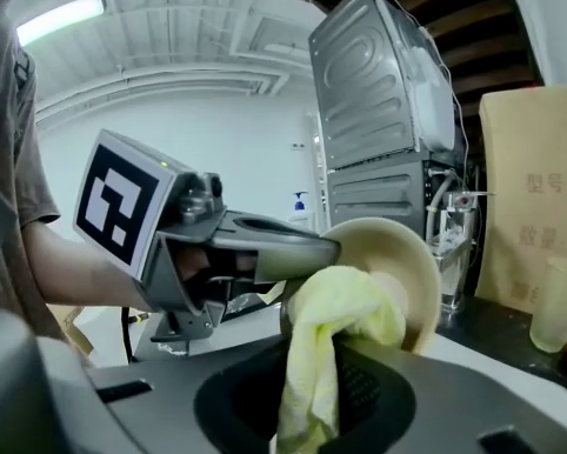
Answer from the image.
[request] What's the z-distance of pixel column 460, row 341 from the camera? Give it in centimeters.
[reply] about 12.6cm
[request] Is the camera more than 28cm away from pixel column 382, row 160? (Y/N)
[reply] Y
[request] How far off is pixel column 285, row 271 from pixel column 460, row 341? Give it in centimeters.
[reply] about 23.9cm
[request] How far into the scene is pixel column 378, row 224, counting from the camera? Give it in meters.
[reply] about 0.119m
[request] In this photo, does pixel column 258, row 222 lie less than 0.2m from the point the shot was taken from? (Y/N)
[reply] Y
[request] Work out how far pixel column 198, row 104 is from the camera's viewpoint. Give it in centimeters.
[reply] about 185.9cm
